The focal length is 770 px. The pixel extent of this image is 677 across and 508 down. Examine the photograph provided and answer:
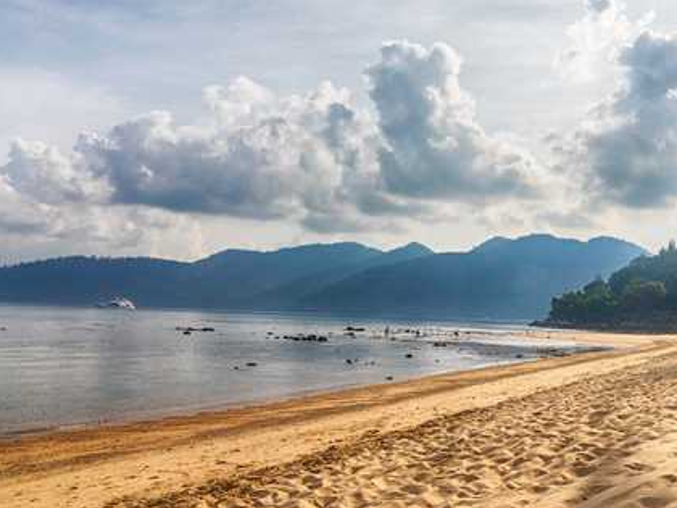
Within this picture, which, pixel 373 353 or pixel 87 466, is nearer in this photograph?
pixel 87 466

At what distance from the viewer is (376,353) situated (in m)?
46.9

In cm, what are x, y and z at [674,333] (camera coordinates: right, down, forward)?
(3355, 780, 7417)

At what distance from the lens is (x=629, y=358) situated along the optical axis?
26.1 meters

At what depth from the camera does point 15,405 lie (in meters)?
21.3

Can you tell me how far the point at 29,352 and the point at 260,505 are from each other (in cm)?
3784

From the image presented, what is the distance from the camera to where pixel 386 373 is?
3292 centimetres

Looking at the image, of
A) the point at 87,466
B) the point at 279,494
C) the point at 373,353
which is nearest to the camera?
the point at 279,494

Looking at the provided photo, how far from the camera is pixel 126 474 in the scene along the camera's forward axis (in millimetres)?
9907

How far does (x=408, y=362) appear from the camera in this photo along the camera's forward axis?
132 ft

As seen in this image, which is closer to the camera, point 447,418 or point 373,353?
point 447,418

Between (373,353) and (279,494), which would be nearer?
(279,494)

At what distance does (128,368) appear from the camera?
33.6 metres

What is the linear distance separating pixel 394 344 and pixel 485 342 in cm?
910

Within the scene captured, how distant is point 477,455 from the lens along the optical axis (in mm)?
8049

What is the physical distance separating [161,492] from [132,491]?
20.3 inches

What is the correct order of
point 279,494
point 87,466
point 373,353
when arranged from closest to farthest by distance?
1. point 279,494
2. point 87,466
3. point 373,353

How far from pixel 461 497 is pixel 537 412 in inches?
211

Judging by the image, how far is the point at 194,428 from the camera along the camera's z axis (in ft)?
52.5

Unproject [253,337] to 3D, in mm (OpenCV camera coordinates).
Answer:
(-6789, 6927, 66250)

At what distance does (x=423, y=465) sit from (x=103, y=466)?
508 centimetres

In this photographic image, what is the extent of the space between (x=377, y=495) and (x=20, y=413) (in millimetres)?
15559

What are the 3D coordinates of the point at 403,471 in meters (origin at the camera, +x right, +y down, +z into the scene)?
(0.68, 2.12, 7.66)
